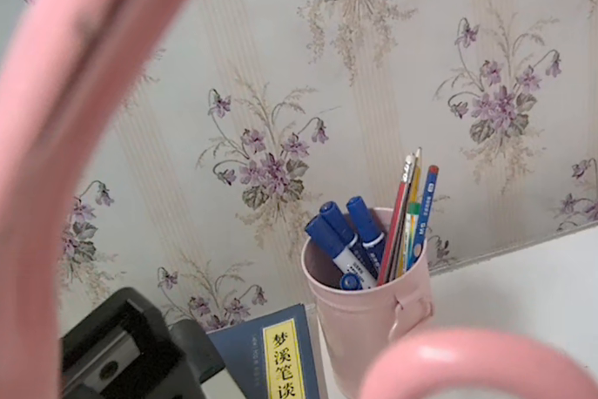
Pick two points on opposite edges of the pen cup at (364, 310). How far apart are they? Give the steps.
True size ~ 8.2 cm
Edge pixels: (319, 323), (430, 292)
Size in the image = sqrt((430 - 319)**2 + (323 - 292)**2) = 115 px
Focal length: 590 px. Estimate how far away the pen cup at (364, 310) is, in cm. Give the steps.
Distance from the camera = focal length * true size / size in the image = 590 * 8.2 / 115 = 42.1 cm
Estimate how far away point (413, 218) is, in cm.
42.7
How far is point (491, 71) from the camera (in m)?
0.56
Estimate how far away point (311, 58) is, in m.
0.52
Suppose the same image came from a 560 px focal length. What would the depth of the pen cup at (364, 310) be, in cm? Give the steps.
Distance from the camera = focal length * true size / size in the image = 560 * 8.2 / 115 = 39.9 cm
